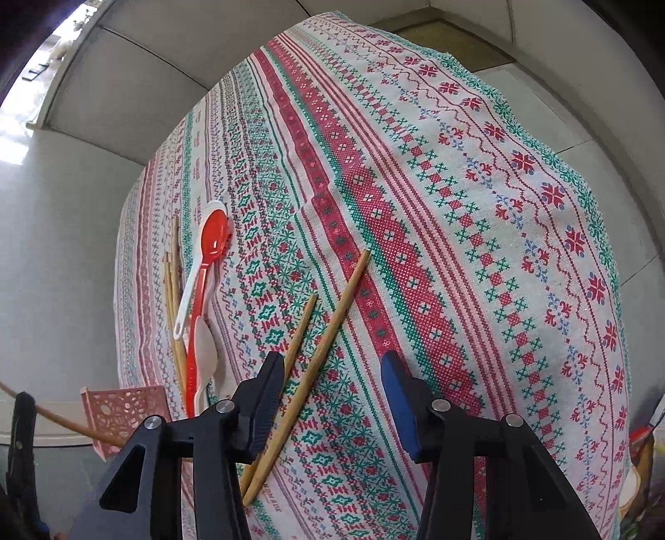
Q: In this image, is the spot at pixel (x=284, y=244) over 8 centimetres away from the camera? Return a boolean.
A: True
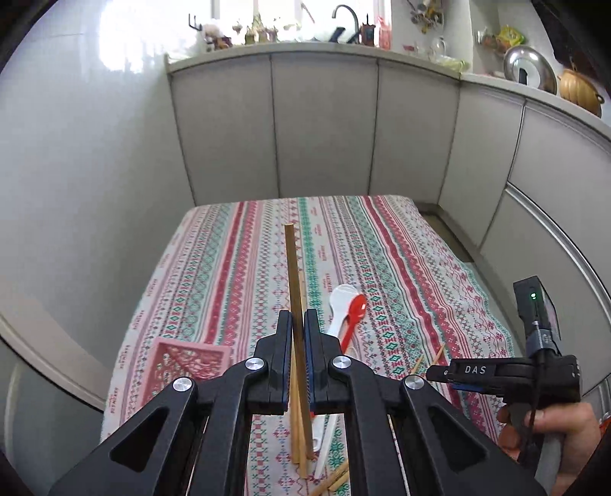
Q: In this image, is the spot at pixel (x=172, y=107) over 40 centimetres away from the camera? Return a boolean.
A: True
